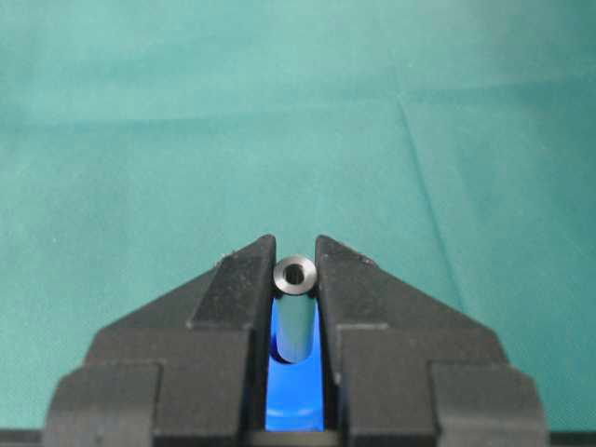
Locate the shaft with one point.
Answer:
(295, 308)

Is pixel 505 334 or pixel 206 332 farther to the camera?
pixel 505 334

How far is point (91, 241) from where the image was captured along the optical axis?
293 mm

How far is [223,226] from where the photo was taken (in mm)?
298

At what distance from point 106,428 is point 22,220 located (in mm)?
250

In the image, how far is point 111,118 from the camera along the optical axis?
338mm

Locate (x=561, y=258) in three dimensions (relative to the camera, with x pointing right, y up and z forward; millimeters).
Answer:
(127, -12, 288)

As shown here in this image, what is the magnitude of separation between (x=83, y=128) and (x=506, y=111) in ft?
0.78

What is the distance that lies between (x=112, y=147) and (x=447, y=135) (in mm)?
182

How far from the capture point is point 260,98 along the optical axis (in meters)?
0.35

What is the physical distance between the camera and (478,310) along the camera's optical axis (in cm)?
27.3

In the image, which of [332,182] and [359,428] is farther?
[332,182]

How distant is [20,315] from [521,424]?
24.6cm

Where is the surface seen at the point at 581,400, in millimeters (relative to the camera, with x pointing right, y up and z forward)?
(119, -70, 250)

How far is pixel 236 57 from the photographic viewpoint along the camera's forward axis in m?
0.37

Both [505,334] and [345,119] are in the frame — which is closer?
[505,334]

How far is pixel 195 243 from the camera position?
293 mm

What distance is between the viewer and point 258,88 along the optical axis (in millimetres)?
352
